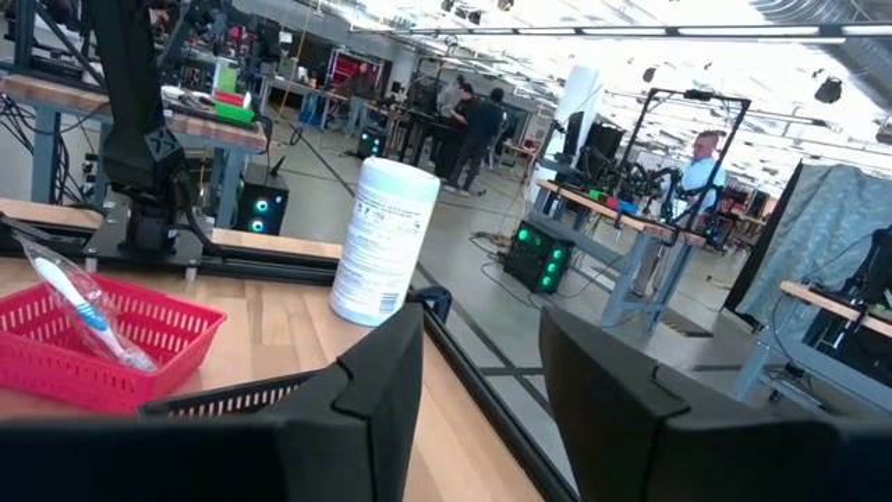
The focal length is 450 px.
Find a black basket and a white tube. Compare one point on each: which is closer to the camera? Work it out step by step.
Black basket: at (245, 398), depth ~ 35.9 cm
White tube: at (397, 188), depth ~ 56.8 cm
Compare the depths: 35.9 < 56.8
Answer: black basket
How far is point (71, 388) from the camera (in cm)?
34.7
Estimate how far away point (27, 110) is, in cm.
149.1
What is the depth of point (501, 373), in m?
2.268
